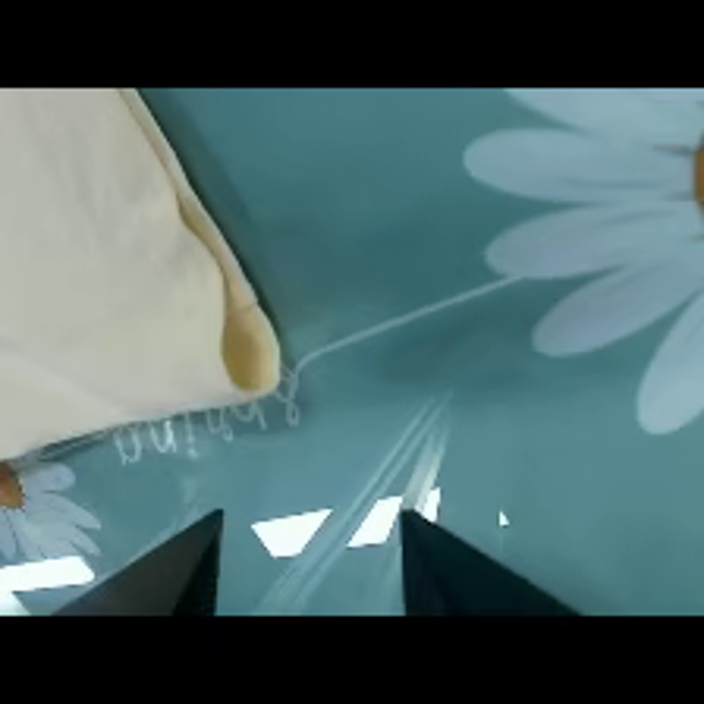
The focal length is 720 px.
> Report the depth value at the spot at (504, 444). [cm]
19.5 cm
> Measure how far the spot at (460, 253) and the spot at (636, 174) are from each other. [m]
0.041 m
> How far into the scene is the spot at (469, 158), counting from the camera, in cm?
15.7 cm
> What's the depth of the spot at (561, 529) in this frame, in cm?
20.1 cm
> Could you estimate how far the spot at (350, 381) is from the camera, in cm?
20.9 cm
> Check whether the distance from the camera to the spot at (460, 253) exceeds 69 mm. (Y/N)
Y
